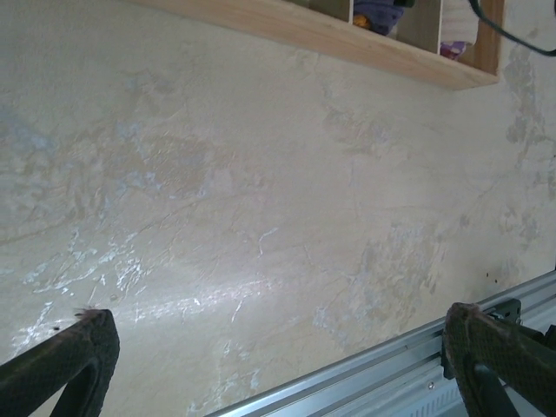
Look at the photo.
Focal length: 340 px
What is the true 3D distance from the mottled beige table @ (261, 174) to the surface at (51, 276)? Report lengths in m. 0.158
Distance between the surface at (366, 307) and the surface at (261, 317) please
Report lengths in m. 0.129
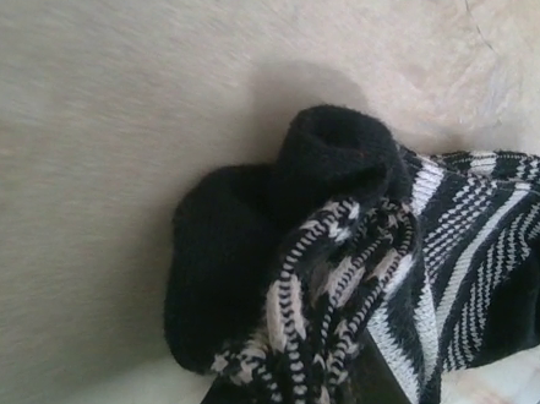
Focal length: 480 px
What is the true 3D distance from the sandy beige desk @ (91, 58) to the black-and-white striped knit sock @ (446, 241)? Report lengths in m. 0.101
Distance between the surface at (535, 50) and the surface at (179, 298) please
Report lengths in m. 0.139
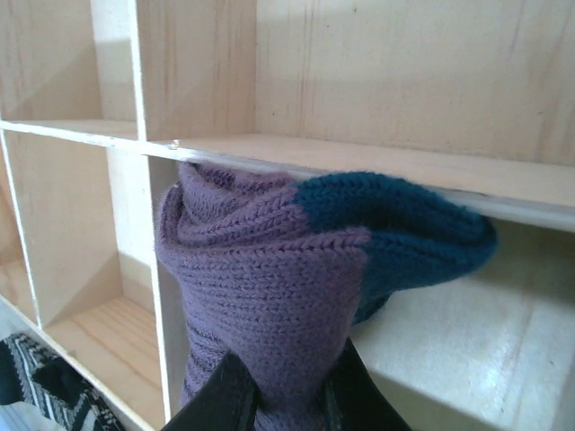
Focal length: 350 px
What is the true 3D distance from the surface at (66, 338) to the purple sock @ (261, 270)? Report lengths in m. 0.177
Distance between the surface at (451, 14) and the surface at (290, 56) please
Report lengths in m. 0.049
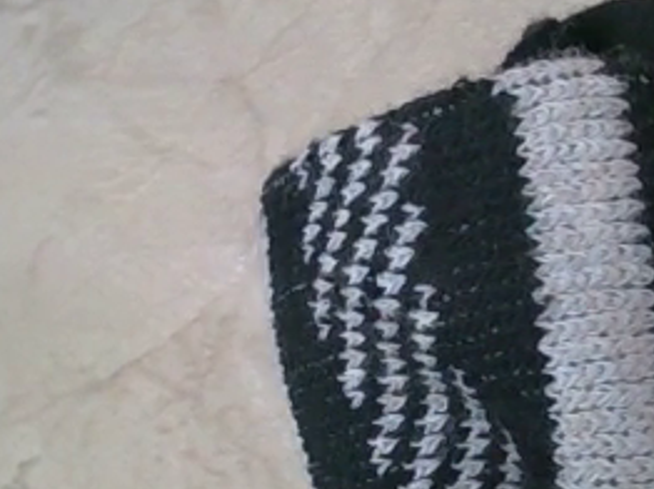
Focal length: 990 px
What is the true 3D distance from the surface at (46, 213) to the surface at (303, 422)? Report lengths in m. 0.147
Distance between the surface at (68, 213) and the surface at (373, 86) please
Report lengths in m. 0.092
